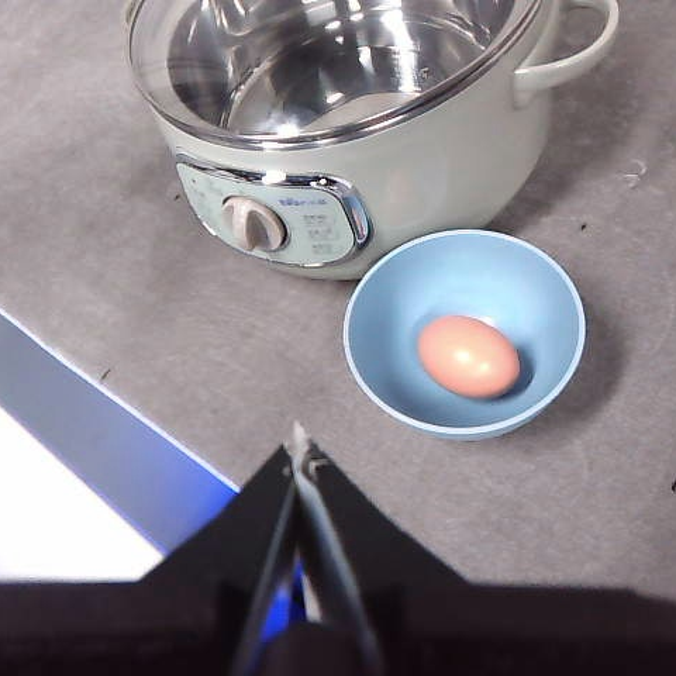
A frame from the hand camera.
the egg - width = 5.5 cm
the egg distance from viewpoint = 33.9 cm
